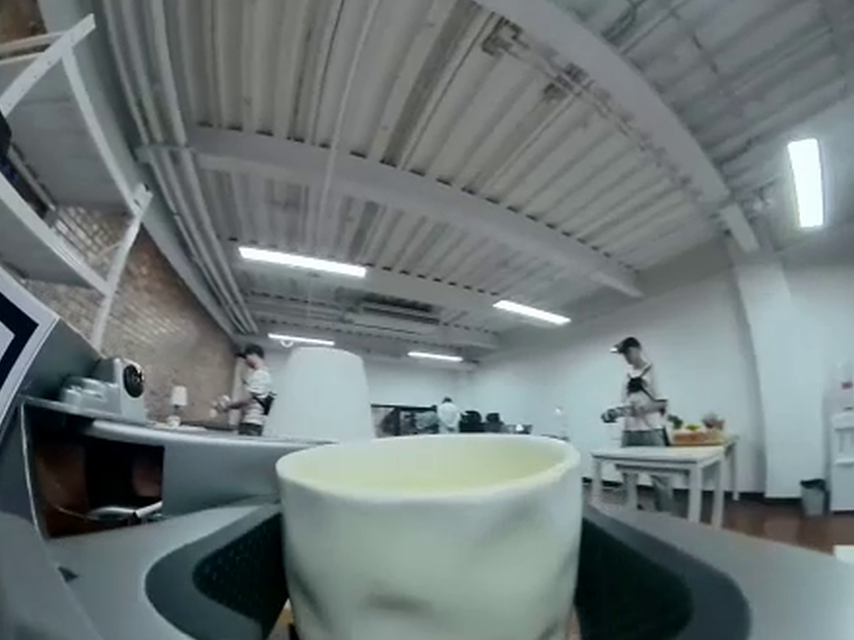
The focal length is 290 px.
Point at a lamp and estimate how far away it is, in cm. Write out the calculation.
Position in the image: (323, 386)
Edges: (276, 394), (367, 394)
Apparent span = 367 - 276 = 91 px
Real span ≈ 15.9 cm
Distance from the camera = focal length · real span / apparent span = 290 · 15.9 / 91 = 50.7 cm
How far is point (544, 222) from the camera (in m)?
2.577
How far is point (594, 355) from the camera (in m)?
3.854
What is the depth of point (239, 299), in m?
3.395
